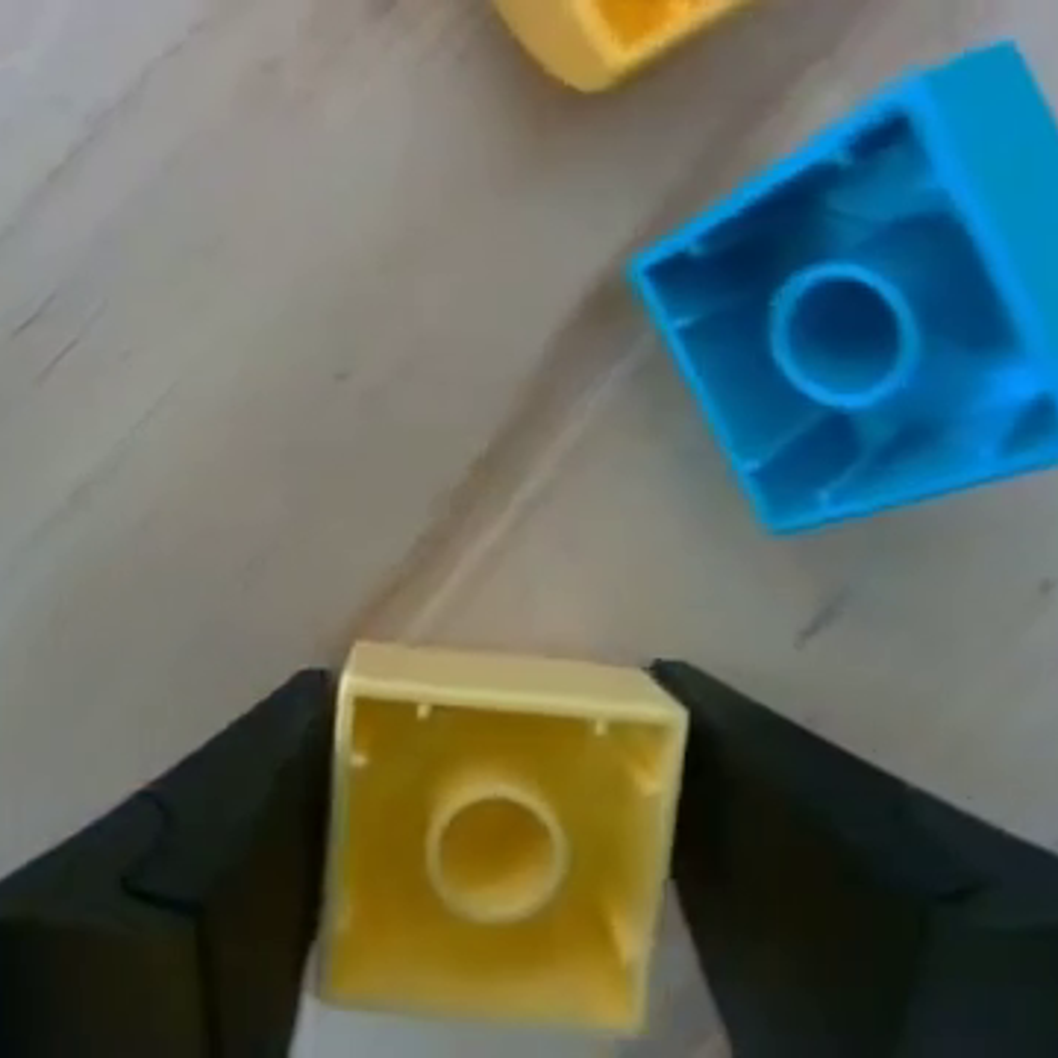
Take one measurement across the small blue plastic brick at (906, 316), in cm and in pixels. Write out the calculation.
True size ≈ 3.0 cm
Edges: (811, 142), (995, 480)
Size in pixels = √((995 − 811)² + (480 − 142)²) = 385 px
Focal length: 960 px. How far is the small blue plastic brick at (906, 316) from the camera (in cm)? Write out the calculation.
Distance = focal length × true size / size in pixels = 960 × 3.0 / 385 = 7.5 cm
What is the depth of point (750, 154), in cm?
9.8
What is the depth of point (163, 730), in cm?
10.5
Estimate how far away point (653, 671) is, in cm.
10.4
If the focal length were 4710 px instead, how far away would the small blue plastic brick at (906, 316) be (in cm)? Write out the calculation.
Distance = focal length × true size / size in pixels = 4710 × 3.0 / 385 = 36.7 cm
